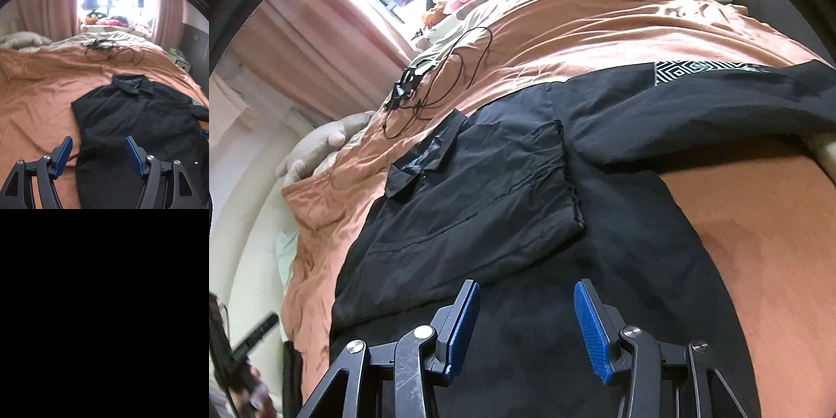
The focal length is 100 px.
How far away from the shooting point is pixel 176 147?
0.227m

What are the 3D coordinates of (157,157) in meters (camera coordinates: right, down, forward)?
(0.148, 0.141, 0.215)

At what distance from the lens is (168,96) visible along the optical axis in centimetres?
38.3

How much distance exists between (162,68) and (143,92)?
38.2 centimetres

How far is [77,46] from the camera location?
0.585 meters

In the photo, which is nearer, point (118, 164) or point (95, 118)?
point (118, 164)

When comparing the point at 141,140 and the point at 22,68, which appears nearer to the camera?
the point at 141,140

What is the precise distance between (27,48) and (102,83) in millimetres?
711

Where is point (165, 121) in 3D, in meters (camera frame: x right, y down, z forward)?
(0.212, 0.053, 0.294)

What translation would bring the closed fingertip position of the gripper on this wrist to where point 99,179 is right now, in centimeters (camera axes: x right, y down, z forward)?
(0.1, 11.5, 4.1)

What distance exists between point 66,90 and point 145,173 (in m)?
0.415

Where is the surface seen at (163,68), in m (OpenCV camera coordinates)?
(0.427, -0.266, 0.589)

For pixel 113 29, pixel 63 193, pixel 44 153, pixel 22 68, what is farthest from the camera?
pixel 113 29

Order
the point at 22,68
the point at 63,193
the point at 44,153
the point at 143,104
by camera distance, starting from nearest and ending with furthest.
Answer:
the point at 63,193
the point at 44,153
the point at 143,104
the point at 22,68

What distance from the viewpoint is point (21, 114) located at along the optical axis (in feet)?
0.980

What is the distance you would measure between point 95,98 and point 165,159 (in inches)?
11.57

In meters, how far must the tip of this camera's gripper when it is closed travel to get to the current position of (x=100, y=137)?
0.116

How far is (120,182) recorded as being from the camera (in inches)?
6.49

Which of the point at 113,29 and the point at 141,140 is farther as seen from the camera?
the point at 113,29

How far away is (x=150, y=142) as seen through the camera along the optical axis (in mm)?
243

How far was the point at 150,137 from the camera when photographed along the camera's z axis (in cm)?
24.6

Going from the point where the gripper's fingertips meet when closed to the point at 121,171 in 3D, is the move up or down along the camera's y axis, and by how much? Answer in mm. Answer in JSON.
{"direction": "down", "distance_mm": 104}

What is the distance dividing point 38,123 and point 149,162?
0.344m

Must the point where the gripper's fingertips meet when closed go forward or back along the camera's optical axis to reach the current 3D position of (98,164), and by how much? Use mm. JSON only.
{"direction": "forward", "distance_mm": 71}

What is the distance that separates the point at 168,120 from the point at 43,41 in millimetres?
1123

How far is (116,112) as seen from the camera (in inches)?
11.89

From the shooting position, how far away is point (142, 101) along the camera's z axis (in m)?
0.349
